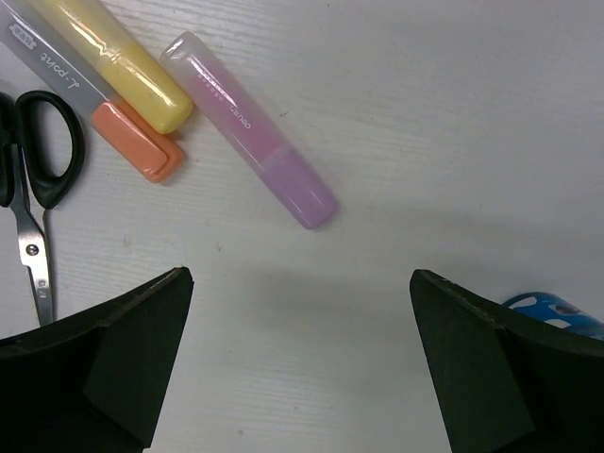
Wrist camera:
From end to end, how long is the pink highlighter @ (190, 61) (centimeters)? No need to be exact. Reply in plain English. The physical length of the pink highlighter @ (190, 61) comes to roughly 12 cm.
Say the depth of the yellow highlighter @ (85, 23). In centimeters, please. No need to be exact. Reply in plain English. The yellow highlighter @ (85, 23) has a depth from the camera of 17 cm.
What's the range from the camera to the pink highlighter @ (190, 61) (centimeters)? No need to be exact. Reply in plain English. The camera is separated from the pink highlighter @ (190, 61) by 18 cm.
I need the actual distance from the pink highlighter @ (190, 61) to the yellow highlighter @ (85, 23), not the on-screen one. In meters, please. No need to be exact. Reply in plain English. Between the pink highlighter @ (190, 61) and the yellow highlighter @ (85, 23), the distance is 0.05 m.
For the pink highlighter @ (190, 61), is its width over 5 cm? no
